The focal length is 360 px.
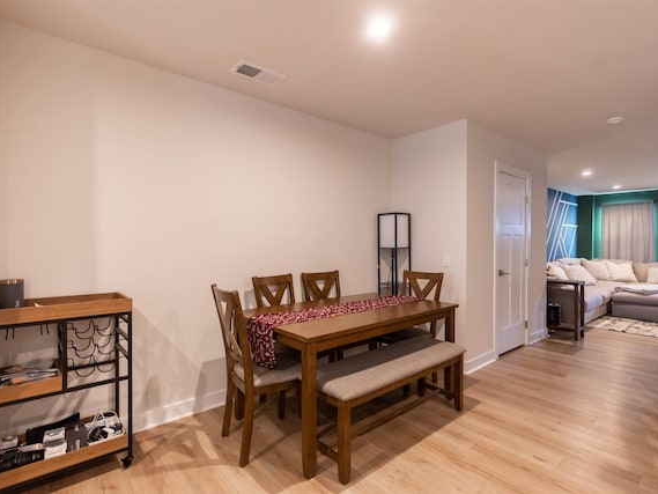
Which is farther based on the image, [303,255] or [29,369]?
[303,255]

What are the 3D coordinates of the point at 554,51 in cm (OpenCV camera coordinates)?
(140, -121, 223)

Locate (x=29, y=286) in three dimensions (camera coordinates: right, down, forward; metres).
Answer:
(-1.70, 0.22, 2.05)

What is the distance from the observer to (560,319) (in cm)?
498

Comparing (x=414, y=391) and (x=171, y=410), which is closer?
(x=171, y=410)

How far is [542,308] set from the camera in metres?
4.83

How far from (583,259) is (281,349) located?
7717 mm

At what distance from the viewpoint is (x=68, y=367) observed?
215 centimetres

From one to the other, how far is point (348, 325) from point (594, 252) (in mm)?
8876

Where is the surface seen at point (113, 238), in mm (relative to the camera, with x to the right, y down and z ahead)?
(-1383, -52, 2323)

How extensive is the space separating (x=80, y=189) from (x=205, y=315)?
117cm

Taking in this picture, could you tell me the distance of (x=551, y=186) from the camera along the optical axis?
7301 millimetres

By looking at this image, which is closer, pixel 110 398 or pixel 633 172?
pixel 110 398

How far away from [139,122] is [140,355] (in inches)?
61.8

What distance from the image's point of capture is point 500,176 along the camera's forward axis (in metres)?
3.90

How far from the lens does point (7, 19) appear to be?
1.96 metres

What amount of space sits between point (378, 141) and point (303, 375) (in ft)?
9.29

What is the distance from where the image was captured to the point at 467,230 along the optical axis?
347cm

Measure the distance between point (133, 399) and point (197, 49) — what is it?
2313 mm

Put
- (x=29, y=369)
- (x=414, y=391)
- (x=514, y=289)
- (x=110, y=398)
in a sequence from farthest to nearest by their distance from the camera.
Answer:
(x=514, y=289) → (x=414, y=391) → (x=110, y=398) → (x=29, y=369)

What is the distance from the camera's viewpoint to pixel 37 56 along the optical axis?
81.7 inches

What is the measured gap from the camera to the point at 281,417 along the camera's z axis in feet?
8.68

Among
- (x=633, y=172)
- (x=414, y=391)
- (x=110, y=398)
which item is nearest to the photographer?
(x=110, y=398)
